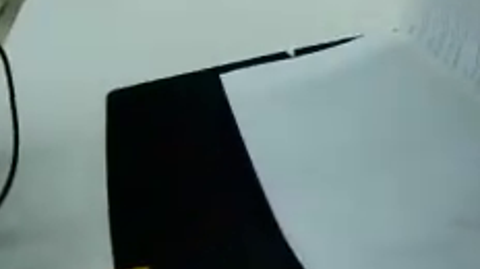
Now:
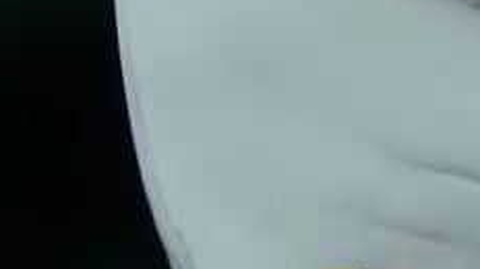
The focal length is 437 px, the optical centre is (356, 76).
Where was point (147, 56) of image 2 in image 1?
[267, 154]
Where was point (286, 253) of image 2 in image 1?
out of view
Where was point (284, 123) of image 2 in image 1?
[365, 200]
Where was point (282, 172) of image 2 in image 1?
[366, 231]
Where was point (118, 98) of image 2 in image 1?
[254, 185]
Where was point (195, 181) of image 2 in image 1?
[316, 238]
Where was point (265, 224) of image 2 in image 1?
[359, 261]
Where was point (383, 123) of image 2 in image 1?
[424, 197]
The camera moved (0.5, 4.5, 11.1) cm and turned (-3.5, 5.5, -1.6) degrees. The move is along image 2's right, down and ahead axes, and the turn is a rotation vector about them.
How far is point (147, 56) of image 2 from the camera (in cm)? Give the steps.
Match in image 1: (267, 154)
Lens distortion: too large to triangulate
Estimated depth: about 19.3 cm
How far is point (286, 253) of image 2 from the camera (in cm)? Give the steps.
Match in image 1: out of view, so can't triangulate
Estimated depth: about 12.4 cm
